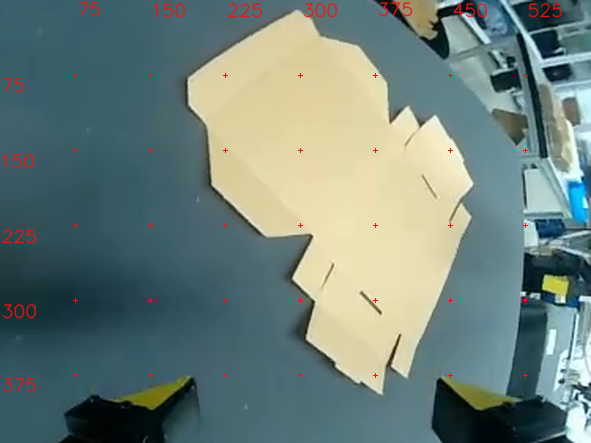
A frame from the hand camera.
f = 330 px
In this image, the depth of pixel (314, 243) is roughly 0.312 metres.
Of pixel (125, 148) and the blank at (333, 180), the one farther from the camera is the blank at (333, 180).
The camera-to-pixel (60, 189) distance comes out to 0.189 metres.
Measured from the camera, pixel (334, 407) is 0.309 metres away.
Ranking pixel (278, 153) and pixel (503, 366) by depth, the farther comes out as pixel (503, 366).
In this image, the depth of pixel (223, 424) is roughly 0.237 metres.
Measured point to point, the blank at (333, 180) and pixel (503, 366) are 0.644 metres apart.
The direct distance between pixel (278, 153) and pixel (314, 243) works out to 0.090 metres.
